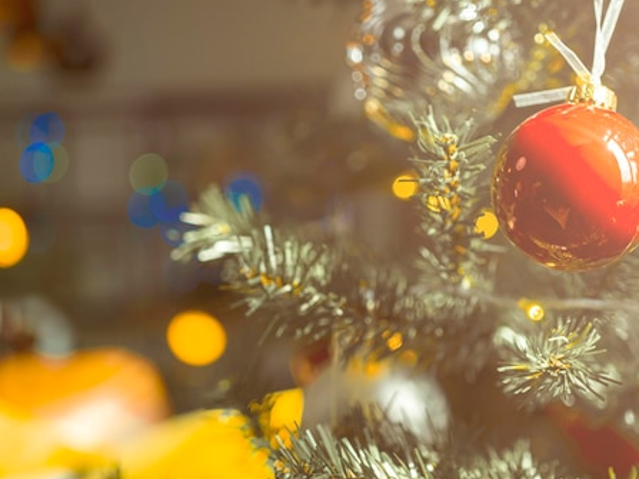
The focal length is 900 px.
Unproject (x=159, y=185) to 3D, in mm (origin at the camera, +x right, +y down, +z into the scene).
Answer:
(-1002, -340, 5660)

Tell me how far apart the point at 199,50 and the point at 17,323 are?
310 centimetres

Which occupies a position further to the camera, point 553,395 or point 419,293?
point 419,293

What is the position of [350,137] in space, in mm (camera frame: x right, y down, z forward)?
(31, -98, 871)

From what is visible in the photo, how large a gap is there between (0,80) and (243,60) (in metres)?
1.54

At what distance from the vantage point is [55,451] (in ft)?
4.06

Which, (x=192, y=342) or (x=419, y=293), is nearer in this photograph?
(x=419, y=293)

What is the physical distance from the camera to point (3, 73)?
18.4ft

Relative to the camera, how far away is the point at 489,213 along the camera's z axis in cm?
51

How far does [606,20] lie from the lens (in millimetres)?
444

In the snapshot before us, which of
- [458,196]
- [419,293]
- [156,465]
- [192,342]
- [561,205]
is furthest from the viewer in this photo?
[192,342]

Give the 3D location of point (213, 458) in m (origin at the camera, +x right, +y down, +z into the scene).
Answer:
(-0.13, 0.26, 1.07)

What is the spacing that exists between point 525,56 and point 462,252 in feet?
0.48

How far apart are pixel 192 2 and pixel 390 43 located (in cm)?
495

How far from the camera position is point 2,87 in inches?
222

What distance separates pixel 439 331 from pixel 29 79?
216 inches

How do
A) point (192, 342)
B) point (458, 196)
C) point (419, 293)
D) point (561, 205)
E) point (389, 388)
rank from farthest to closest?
point (192, 342)
point (389, 388)
point (419, 293)
point (458, 196)
point (561, 205)

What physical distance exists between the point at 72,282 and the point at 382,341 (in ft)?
14.6

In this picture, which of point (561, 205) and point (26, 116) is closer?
point (561, 205)

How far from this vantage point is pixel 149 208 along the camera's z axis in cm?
560

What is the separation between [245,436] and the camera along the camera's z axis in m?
0.59

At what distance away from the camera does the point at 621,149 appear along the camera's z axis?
0.40 meters

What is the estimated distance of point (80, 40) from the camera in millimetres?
4485
